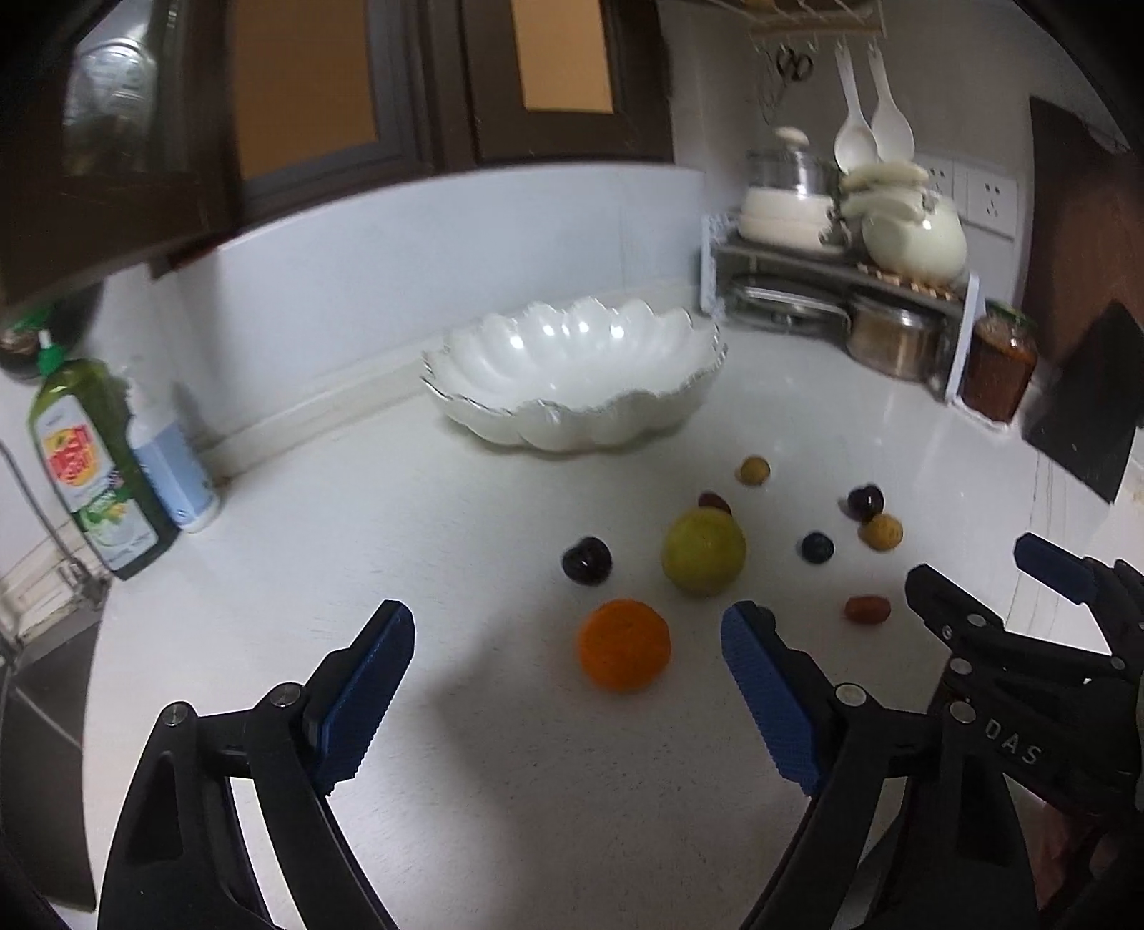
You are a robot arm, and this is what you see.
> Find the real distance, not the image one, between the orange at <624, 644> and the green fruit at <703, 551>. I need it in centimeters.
Approx. 6.8 cm
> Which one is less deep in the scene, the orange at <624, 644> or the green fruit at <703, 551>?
The orange
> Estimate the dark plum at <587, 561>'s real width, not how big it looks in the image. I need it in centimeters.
Approx. 2.9 cm
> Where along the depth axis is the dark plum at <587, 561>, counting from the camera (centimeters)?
Approx. 24.7 cm
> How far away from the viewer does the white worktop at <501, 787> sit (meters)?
Approx. 0.164 m
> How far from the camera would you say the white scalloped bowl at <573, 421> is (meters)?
Approx. 0.303 m
